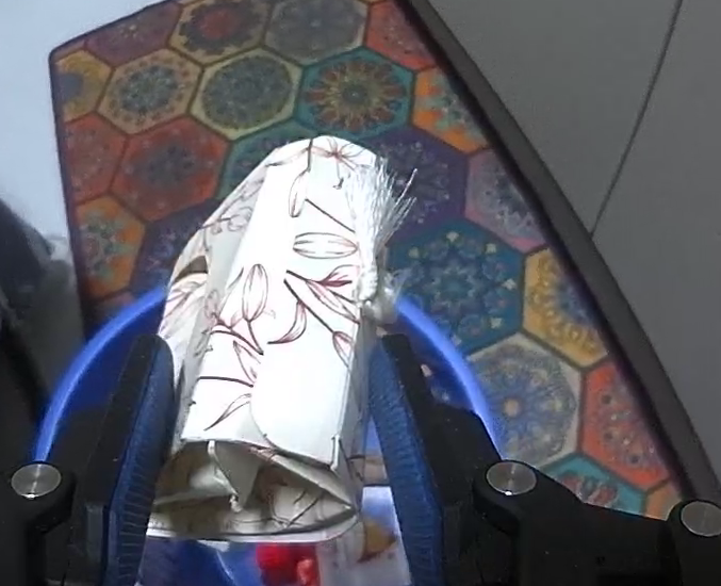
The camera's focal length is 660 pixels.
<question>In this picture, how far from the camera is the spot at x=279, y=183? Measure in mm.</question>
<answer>approximately 129 millimeters</answer>
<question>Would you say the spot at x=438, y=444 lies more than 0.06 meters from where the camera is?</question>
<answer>yes</answer>
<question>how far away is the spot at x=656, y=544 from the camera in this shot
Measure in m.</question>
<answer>approximately 0.075 meters</answer>
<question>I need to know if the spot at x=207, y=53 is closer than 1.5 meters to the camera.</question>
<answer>yes</answer>
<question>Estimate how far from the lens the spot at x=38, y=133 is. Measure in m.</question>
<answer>approximately 0.750 meters</answer>
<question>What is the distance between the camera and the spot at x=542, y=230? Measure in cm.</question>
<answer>approximately 63.9 centimeters</answer>
